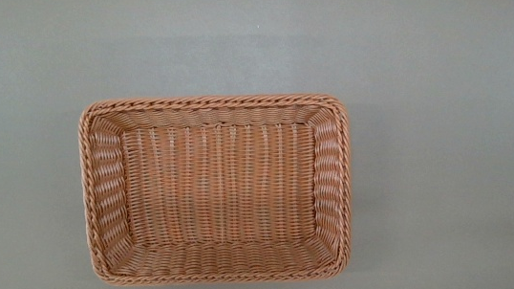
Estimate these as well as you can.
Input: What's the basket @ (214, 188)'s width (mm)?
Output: 238
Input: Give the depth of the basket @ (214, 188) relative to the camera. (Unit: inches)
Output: 21.0
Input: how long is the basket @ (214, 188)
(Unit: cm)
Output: 33.8
